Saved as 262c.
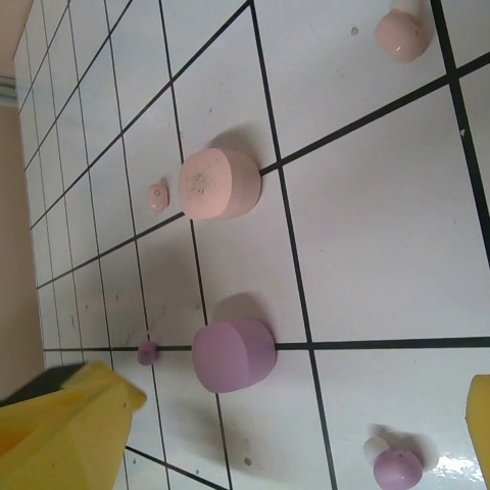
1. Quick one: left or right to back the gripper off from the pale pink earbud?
Left
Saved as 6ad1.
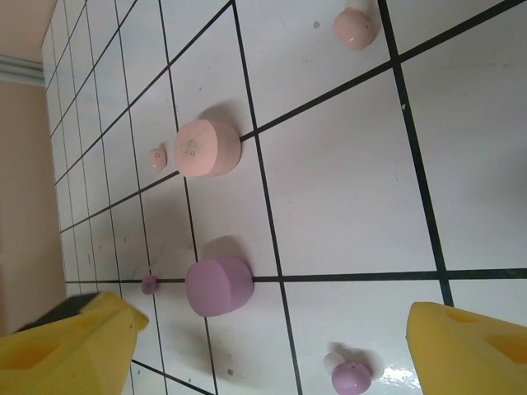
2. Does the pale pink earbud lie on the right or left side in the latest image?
Right
